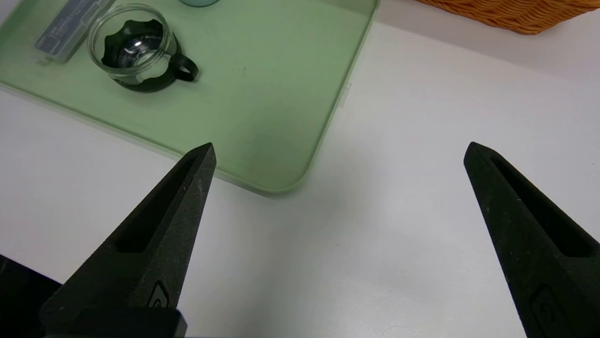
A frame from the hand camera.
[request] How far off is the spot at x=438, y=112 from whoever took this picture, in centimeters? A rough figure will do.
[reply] 32 cm from the camera.
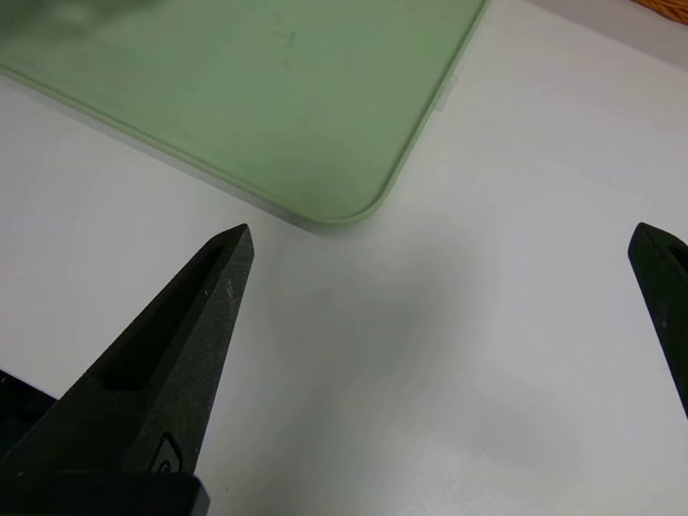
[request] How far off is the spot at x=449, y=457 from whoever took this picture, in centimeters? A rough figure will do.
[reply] 26 cm from the camera.
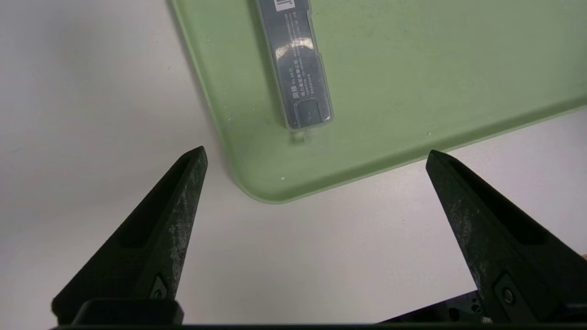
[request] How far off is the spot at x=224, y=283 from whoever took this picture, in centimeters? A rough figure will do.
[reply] 25 cm from the camera.
